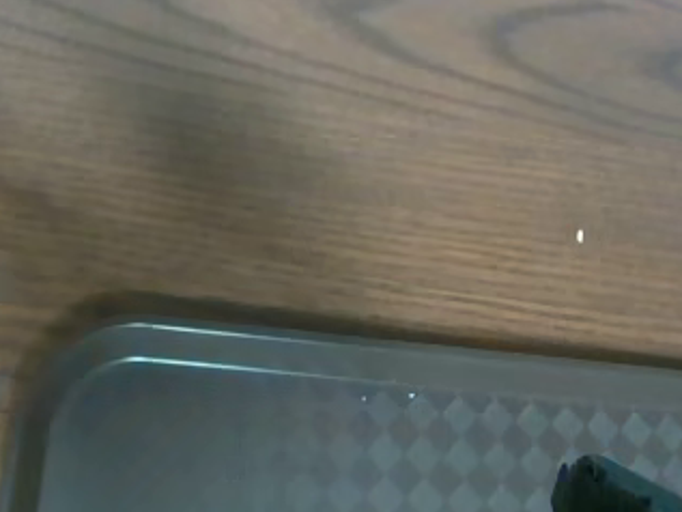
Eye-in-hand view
**Question:** Seen from the camera, which is farther off, point 624,57 or point 418,164?
**Answer:** point 624,57

**Question:** Which one is more distant from the lens: point 209,24 or point 655,151?
**Answer:** point 655,151

**Question:** Now find how far point 624,57 is from point 418,164. [centimeters] Digits only.
**Answer:** 16.6

**Question:** Camera-to-point 128,328 range (centimeters)? Digits only.
**Answer:** 27.5

**Question:** how far away is point 216,20 from the camera in this shot
[centimeters] Digits only.
**Answer:** 35.6

**Question:** Find the depth of point 579,168. [centimeters] Digits only.
**Answer:** 39.8

